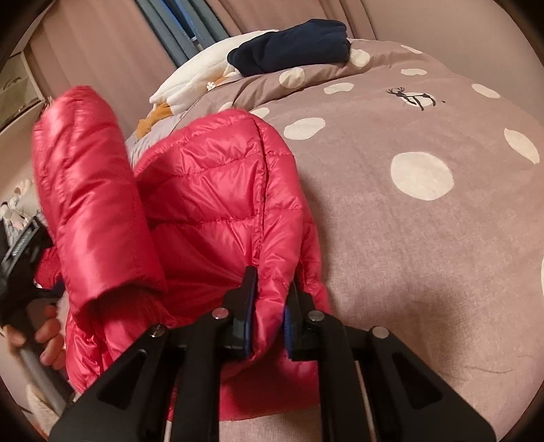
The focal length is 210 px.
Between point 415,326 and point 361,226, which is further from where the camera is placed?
point 361,226

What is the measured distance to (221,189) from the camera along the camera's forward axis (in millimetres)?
147

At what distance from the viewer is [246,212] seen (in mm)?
141

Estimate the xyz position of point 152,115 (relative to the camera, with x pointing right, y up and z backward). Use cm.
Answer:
(-43.3, 39.0, -59.2)

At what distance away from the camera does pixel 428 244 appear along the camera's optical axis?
11.5 centimetres

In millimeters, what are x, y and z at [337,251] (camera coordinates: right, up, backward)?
(47, -21, -148)

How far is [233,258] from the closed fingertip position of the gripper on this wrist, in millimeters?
33

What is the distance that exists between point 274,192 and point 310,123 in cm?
21.7

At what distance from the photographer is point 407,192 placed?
147 mm

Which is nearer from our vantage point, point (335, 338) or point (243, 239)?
point (335, 338)

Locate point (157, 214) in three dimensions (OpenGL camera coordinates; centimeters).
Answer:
(-9.8, 0.7, -15.9)

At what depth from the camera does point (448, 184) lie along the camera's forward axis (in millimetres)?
130

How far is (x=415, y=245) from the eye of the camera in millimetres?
119

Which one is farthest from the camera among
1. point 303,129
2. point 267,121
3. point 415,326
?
point 267,121

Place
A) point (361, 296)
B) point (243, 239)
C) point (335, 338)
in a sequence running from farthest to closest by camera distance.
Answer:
1. point (243, 239)
2. point (361, 296)
3. point (335, 338)

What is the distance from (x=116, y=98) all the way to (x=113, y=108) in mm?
81

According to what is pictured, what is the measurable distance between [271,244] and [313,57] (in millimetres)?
484

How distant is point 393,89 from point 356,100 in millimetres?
80

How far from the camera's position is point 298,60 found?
1.254ft

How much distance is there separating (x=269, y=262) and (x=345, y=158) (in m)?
0.16

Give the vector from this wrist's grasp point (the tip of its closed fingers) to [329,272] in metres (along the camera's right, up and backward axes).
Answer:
(0.039, 0.002, -0.011)

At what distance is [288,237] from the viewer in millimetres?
104

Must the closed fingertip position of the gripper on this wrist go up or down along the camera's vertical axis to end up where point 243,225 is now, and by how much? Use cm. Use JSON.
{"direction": "up", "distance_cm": 3.5}

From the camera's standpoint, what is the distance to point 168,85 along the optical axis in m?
0.53

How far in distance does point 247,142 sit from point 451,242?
0.556 ft

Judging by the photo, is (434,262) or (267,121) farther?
(267,121)

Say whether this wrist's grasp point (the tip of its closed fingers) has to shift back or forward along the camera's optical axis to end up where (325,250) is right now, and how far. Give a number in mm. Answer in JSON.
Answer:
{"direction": "forward", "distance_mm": 24}
